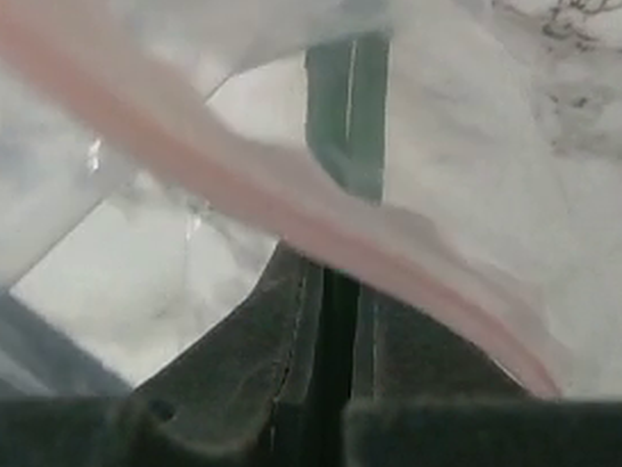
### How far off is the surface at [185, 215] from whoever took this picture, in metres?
0.367 m

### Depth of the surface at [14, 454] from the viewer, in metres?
0.035 m

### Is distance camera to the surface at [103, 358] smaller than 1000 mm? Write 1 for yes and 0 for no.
1

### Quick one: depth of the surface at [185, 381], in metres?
0.088 m

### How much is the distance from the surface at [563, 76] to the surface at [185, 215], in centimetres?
17.5 cm

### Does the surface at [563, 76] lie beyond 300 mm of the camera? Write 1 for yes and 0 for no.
0

